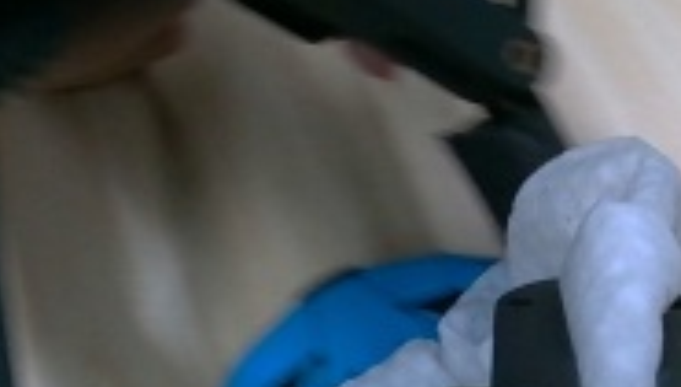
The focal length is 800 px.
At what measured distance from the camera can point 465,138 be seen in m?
0.13

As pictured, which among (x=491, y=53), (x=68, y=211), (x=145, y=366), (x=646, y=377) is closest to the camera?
(x=646, y=377)

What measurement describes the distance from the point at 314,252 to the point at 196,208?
2.6 centimetres

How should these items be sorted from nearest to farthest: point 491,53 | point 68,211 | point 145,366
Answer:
point 491,53
point 145,366
point 68,211

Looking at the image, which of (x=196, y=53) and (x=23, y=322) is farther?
(x=196, y=53)

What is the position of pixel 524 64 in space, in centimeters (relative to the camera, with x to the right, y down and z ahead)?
(2.8, -2.0, 12.3)

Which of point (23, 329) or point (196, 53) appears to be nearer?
point (23, 329)

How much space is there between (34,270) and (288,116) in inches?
2.30

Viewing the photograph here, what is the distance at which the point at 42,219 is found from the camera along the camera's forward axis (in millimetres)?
175

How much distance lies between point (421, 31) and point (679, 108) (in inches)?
3.19

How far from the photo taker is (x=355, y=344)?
13.0 cm

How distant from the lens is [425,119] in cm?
17.7

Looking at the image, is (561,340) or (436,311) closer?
(561,340)

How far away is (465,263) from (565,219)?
0.161 ft

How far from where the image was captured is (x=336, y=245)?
6.39 inches

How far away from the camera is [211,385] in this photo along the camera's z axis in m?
0.15

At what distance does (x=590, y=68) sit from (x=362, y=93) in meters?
0.05

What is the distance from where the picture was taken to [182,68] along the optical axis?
7.57 inches

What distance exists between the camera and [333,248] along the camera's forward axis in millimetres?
162

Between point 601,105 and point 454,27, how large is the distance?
0.222 ft

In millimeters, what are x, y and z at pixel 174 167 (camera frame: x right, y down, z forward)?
(-33, -5, 178)

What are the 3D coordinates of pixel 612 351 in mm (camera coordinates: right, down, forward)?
(25, 14, 70)

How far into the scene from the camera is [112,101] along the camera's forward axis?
189 mm
